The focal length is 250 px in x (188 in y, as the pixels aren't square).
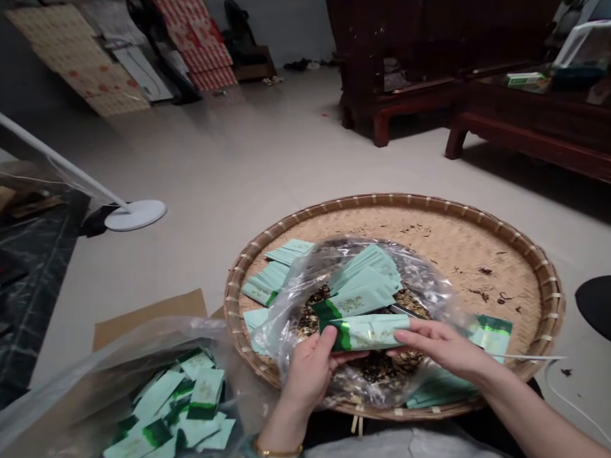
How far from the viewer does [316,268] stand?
47.0 cm

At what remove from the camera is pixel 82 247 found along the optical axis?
172.1 centimetres

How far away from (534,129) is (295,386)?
1636 millimetres

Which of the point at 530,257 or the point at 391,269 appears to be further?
the point at 530,257

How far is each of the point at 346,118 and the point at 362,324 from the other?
8.253 feet

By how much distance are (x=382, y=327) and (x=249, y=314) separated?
36.0 cm

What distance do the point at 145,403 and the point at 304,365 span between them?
57.3 centimetres

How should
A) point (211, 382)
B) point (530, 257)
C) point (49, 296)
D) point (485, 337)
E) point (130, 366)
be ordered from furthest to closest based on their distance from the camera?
point (49, 296) > point (130, 366) > point (211, 382) > point (530, 257) > point (485, 337)

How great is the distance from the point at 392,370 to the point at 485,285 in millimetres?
317

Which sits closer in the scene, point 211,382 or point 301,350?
point 301,350

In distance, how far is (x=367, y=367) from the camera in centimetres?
33.7

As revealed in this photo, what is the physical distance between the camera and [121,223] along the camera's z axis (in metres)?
1.780

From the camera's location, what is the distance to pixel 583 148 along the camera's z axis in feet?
3.136

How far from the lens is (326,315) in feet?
1.372

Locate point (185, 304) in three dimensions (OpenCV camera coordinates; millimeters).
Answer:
(-332, 285, 759)

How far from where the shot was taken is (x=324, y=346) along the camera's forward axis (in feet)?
0.947

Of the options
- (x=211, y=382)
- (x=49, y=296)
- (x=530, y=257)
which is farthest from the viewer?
(x=49, y=296)

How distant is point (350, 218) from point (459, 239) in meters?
0.321

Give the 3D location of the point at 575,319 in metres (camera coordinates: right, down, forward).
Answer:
(0.946, 0.415, 0.701)

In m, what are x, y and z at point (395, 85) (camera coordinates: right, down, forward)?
(0.602, -1.238, 1.737)

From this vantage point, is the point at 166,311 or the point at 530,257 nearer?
the point at 530,257

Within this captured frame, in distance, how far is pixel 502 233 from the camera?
1.752 feet

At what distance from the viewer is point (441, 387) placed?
1.004 feet
